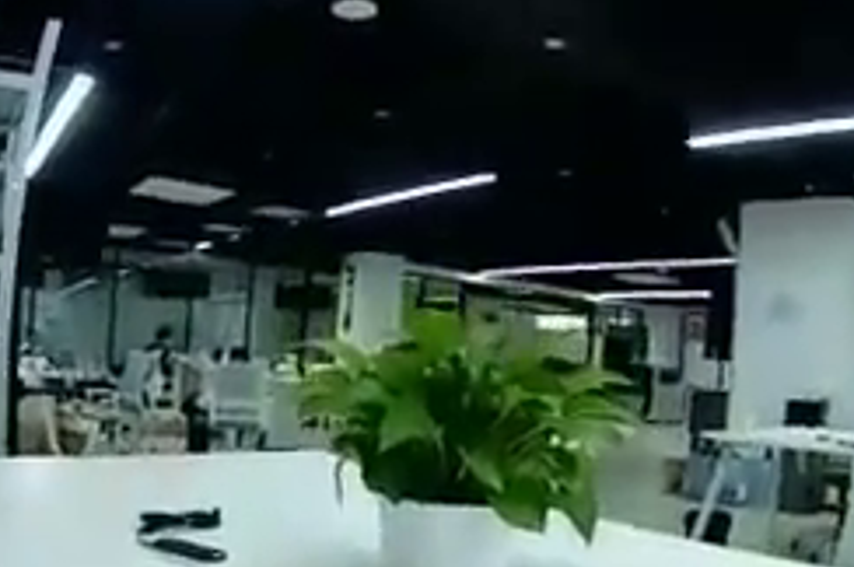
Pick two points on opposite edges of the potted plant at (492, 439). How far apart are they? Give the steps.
True size ≈ 29.8 cm
Edge pixels: (375, 496), (621, 378)
Apparent size = √((621 − 375)² + (496 − 378)²) = 273 px
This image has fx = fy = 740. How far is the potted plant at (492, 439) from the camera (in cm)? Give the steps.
Distance = focal length × true size ÷ apparent size = 740 × 29.8 ÷ 273 = 80.8 cm
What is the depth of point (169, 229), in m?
5.067
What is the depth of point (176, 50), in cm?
345.2
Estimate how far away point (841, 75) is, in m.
3.182
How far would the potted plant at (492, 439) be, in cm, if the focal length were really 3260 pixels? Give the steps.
Distance = focal length × true size ÷ apparent size = 3260 × 29.8 ÷ 273 = 355.9 cm
